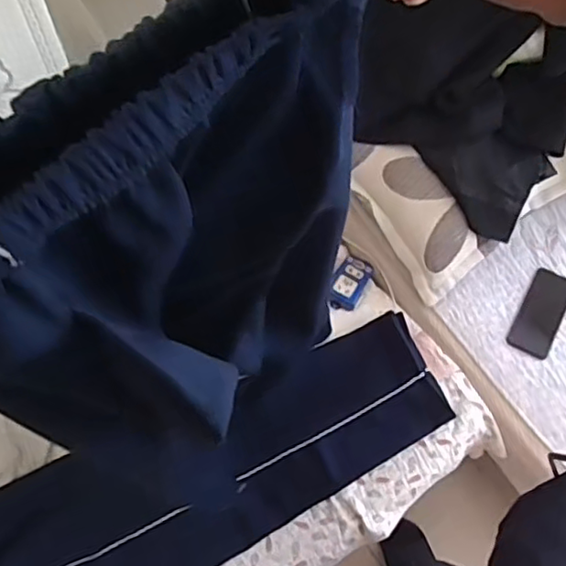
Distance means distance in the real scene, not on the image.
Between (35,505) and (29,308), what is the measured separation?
84.2 cm

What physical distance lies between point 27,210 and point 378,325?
2.713 ft

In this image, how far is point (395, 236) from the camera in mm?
1053

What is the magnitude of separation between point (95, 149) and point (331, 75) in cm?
11.1

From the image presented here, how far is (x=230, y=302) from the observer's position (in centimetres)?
44.4

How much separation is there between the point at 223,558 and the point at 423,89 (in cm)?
80.6

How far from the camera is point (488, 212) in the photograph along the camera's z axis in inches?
39.32

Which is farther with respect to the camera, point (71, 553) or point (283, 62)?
point (71, 553)

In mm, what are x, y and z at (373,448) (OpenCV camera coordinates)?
(149, 269, 991)

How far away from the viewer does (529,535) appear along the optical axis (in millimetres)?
433

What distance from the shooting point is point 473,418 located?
39.59 inches

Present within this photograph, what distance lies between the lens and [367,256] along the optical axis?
1.14 m

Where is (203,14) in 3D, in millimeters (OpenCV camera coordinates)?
(-27, -95, 232)

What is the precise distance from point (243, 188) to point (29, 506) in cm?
84.8

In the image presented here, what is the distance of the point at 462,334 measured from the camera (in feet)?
3.43

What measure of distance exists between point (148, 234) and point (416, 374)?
31.26 inches

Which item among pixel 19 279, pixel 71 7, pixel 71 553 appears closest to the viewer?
pixel 19 279

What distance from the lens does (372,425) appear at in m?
1.00

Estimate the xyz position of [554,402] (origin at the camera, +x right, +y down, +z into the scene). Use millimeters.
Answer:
(456, 200, 989)

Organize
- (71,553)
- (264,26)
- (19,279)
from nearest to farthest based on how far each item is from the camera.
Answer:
(264,26) < (19,279) < (71,553)

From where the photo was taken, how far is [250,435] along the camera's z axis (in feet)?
3.18

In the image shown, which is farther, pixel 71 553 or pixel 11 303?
pixel 71 553
